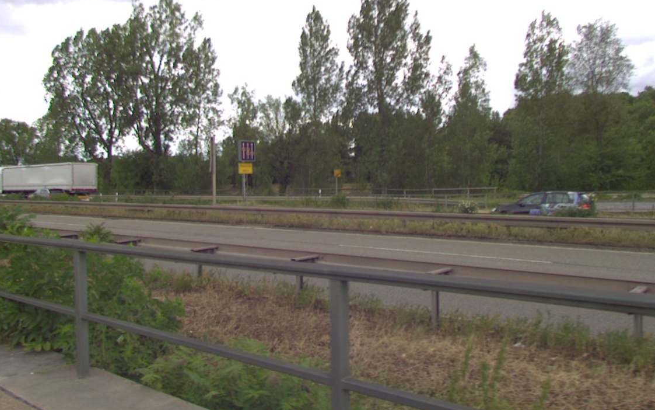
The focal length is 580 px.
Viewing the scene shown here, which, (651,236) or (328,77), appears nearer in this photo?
(651,236)

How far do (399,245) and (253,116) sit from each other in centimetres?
5104

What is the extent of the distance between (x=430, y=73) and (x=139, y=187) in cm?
4182

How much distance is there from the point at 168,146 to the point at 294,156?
19924mm

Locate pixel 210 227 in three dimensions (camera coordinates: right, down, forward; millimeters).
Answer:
(-5108, 934, 25210)

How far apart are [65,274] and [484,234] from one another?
1216 cm

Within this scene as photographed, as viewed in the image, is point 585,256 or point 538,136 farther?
point 538,136

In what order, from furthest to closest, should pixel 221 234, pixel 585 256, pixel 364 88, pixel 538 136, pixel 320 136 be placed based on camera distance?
pixel 320 136
pixel 364 88
pixel 538 136
pixel 221 234
pixel 585 256

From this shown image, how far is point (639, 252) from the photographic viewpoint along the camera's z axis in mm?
15423

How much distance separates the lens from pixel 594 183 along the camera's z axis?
43577 millimetres

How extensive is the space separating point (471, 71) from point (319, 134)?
16.9m

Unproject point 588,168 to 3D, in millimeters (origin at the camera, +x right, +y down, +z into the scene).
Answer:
(18942, -2588, 43075)

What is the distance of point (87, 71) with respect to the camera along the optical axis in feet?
209

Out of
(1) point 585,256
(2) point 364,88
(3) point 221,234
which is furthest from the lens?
(2) point 364,88

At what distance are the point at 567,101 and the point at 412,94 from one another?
12.6 metres

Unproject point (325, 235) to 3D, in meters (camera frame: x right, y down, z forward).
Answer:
(-0.07, 1.06, 20.78)

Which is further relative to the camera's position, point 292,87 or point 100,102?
point 100,102

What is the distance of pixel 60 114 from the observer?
73345mm

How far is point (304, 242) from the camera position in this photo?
712 inches

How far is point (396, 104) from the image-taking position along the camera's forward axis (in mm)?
48647

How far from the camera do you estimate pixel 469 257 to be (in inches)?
567

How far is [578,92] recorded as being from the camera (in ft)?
135

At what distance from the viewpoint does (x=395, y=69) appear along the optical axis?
47308 millimetres
